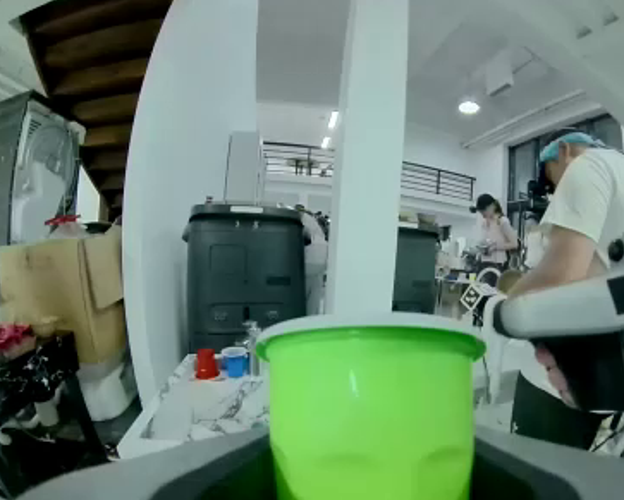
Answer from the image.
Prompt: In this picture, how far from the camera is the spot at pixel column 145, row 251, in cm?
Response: Roughly 104.5 centimeters.

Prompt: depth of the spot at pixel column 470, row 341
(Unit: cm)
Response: It's 7.9 centimeters away.

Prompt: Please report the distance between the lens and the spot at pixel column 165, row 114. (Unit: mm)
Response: Estimated at 1194 millimeters.

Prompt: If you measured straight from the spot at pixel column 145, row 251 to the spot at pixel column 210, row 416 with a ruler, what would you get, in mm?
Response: roughly 783 millimeters

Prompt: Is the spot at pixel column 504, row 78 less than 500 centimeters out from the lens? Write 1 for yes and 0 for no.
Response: 1

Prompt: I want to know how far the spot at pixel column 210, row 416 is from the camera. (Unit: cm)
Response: About 52.4 centimeters.

